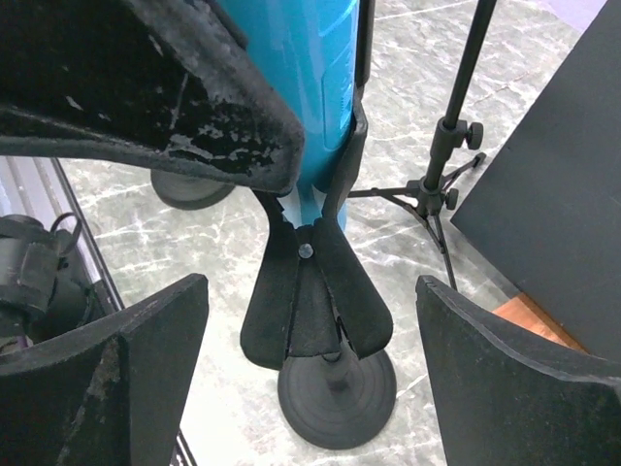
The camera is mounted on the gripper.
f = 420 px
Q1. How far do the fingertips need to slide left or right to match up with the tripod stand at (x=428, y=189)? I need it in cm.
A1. Right 10.4cm

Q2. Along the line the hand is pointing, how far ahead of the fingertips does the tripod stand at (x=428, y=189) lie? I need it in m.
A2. 0.212m

